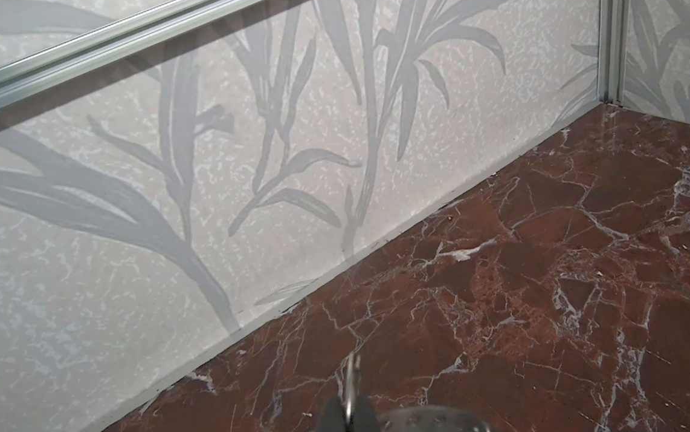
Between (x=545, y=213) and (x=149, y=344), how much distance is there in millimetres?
585

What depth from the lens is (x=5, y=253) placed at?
0.452 m

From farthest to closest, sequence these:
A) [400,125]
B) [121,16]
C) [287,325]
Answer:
1. [400,125]
2. [287,325]
3. [121,16]

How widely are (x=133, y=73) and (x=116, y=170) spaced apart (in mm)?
106

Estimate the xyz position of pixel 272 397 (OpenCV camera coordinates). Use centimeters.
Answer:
(-8.6, 20.1, 50.3)

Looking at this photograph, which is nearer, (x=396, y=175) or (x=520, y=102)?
(x=396, y=175)

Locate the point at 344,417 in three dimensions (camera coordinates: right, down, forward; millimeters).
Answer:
(0, 39, 87)

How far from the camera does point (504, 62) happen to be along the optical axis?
670 mm

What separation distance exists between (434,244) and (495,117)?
26.1 cm

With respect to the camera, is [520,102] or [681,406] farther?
[520,102]

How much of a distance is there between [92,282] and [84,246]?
47mm

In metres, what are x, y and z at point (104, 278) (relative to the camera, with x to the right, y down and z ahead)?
(-0.297, 0.070, 0.511)

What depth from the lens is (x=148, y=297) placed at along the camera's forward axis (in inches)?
21.48

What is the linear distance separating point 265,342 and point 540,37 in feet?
2.119

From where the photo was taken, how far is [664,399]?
375mm

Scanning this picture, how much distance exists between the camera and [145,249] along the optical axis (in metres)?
0.521

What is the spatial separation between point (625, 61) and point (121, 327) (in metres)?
0.947

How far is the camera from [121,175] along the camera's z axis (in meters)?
0.475

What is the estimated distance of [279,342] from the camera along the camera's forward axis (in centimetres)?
56.1

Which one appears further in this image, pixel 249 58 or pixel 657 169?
pixel 657 169

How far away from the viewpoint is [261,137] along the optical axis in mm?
534

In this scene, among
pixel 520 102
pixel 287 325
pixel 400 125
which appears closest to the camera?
pixel 287 325

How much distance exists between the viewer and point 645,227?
0.520 metres
